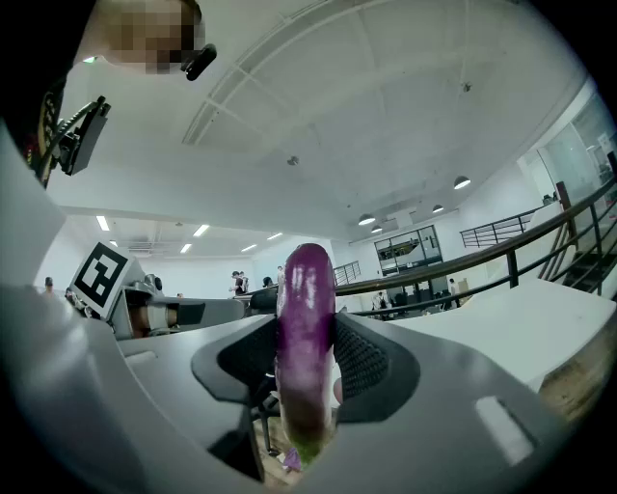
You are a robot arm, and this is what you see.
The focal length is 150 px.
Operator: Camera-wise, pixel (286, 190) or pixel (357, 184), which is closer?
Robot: pixel (286, 190)
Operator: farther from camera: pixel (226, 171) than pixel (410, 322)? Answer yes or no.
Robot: yes
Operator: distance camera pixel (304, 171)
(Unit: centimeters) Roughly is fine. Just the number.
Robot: 317
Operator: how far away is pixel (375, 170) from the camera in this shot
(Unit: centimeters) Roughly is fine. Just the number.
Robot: 360
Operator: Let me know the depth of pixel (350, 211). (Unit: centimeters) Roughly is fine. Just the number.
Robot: 545
